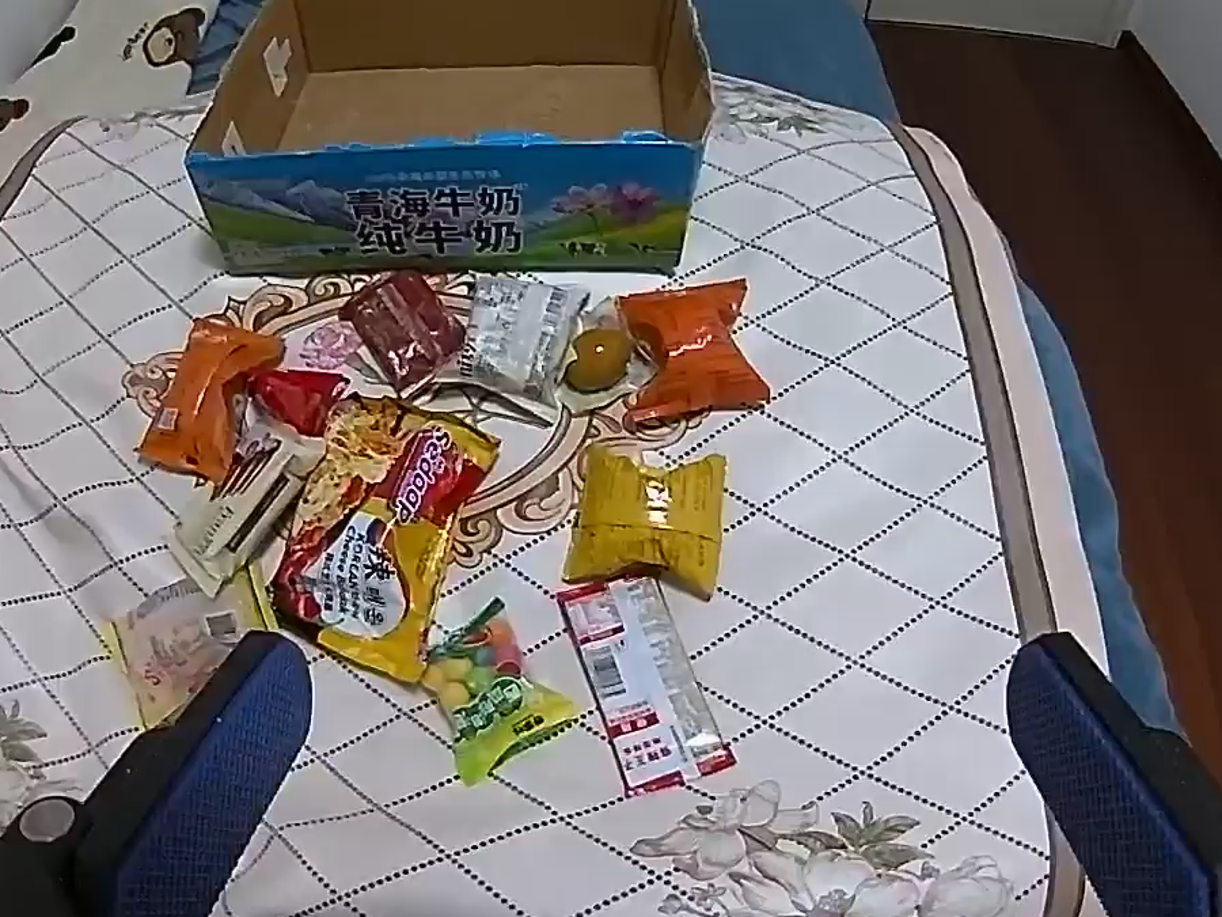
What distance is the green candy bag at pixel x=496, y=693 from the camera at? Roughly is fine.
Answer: 420 millimeters
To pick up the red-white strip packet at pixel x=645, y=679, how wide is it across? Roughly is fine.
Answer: 54 millimeters
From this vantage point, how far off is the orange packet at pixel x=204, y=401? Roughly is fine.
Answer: 471 millimeters
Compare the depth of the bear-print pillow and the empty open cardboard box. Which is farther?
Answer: The bear-print pillow
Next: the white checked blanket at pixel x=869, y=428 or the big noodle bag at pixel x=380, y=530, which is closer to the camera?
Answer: The big noodle bag
